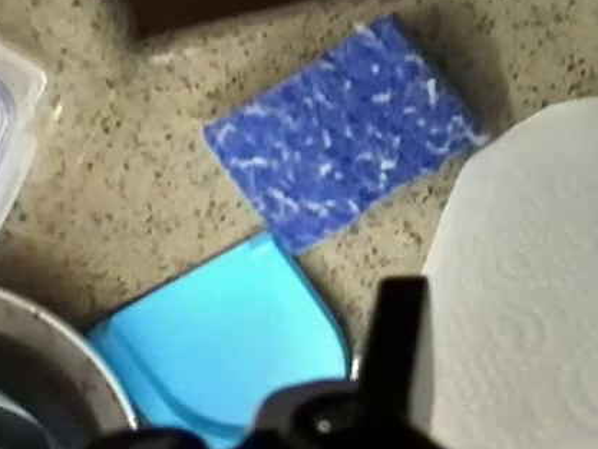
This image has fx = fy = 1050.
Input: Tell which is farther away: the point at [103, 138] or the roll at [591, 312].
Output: The point at [103, 138].
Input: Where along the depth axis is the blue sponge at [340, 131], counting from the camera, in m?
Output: 0.450 m.
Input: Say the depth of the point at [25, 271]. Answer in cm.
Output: 53.6 cm.
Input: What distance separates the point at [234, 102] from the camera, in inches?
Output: 19.0 in.
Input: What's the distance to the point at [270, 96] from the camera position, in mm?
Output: 452 mm.
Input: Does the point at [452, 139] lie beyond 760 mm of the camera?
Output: No.
